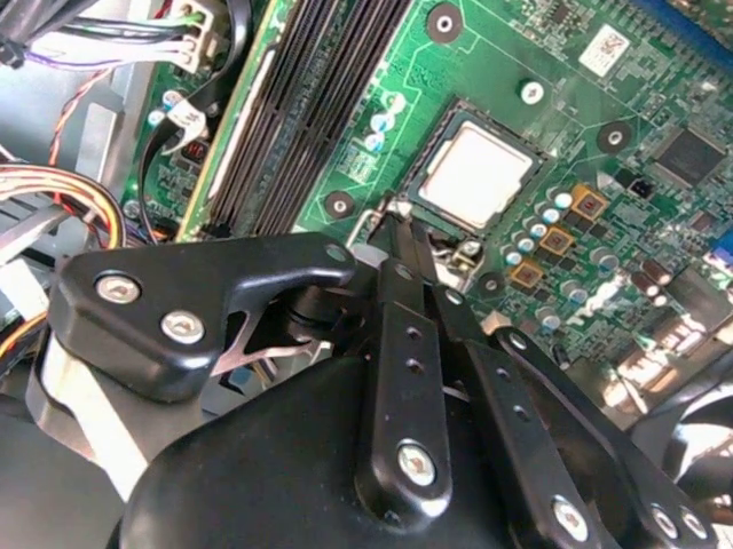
Tell me how far into the scene the spot at pixel (x=41, y=74) sits, measured from the camera.
a. 17.3 centimetres
b. 27.7 centimetres
Answer:
a
How far would I have to move to get from the green motherboard @ (x=538, y=80) to the cpu @ (x=480, y=174) in a straight line?
a. 6.7 centimetres
b. 3.8 centimetres
Answer:
b
I want to know how far the green motherboard @ (x=538, y=80) is from the camera.
a. 23.5 centimetres
b. 10.7 centimetres
c. 34.9 centimetres
d. 15.9 centimetres
Answer:
d
